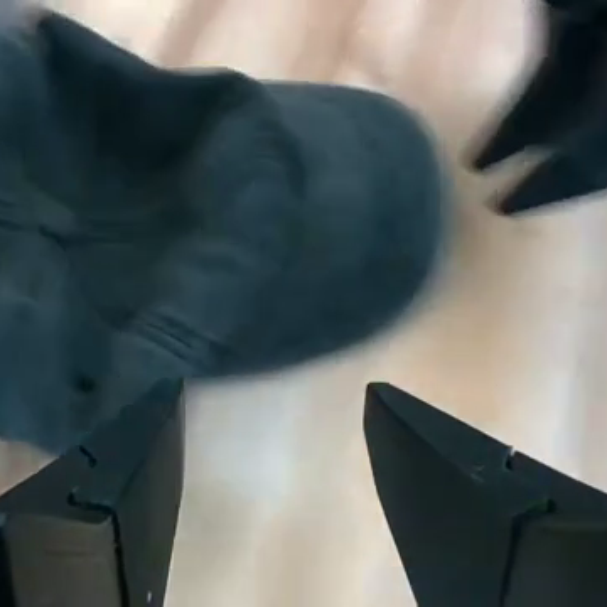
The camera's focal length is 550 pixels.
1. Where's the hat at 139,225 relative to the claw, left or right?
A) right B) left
B) left
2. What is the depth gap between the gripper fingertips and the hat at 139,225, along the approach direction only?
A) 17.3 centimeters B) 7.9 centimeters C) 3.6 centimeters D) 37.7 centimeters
A) 17.3 centimeters
